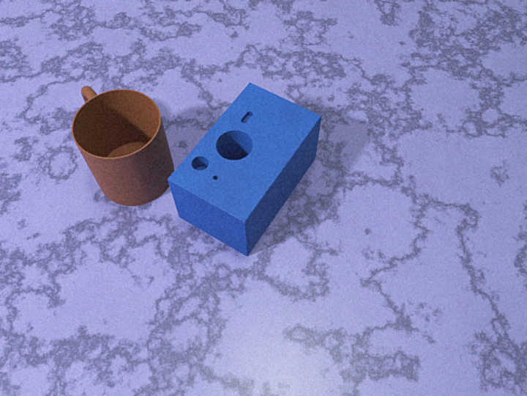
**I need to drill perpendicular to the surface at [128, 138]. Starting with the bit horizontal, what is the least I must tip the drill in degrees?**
1

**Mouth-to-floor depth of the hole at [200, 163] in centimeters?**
1.6

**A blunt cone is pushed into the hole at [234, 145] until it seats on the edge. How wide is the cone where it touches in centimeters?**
3.3

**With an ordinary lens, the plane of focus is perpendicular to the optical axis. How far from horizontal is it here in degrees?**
30

